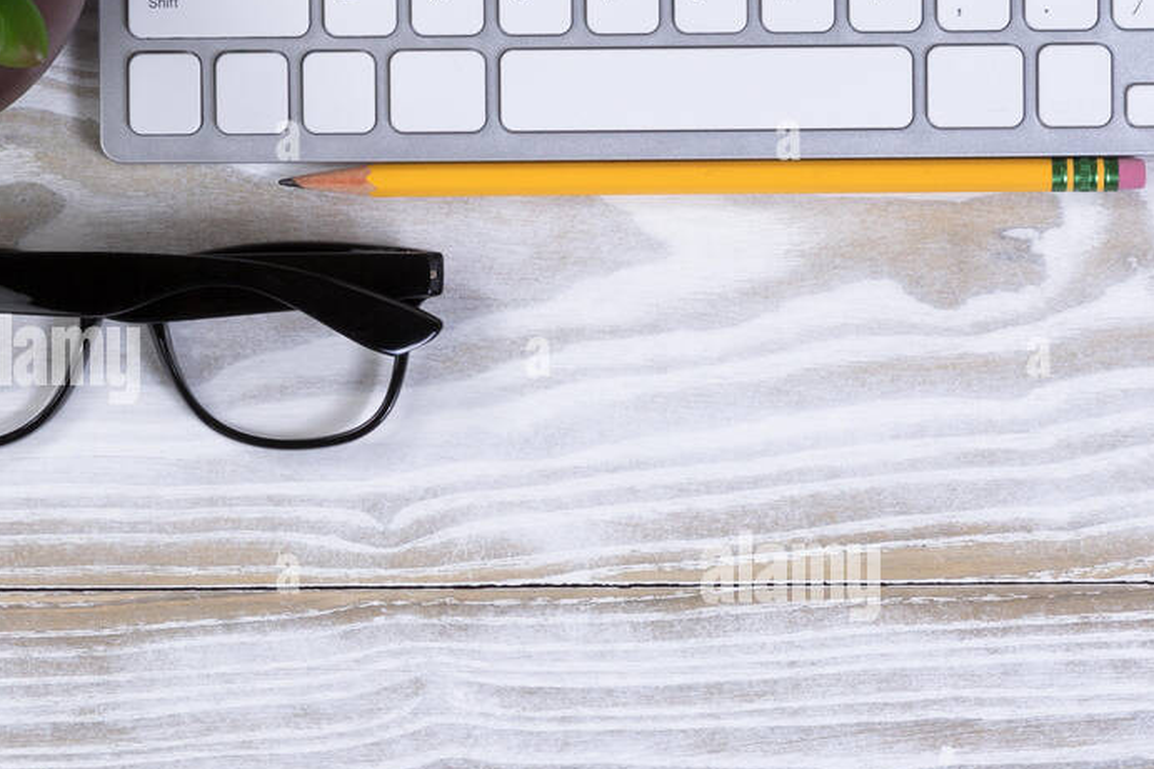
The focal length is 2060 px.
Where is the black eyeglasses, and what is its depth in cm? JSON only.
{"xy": [94, 321], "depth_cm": 45.1}
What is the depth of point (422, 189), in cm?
44.8
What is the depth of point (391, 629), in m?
0.468
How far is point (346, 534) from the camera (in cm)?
46.6
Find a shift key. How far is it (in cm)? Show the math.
Pixel: (219, 4)
Endpoints: (127, 4), (307, 2)
Apparent size = √((307 - 127)² + (4 - 2)²) = 180 px
Real size ≈ 3.9 cm
Depth = focal length × real size / apparent size = 2060 × 3.9 / 180 = 44.6 cm
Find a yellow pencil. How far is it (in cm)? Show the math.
Pixel: (722, 175)
Endpoints: (279, 182), (1138, 175)
Apparent size = √((1138 - 279)² + (182 - 175)²) = 859 px
Real size ≈ 18.7 cm
Depth = focal length × real size / apparent size = 2060 × 18.7 / 859 = 44.8 cm
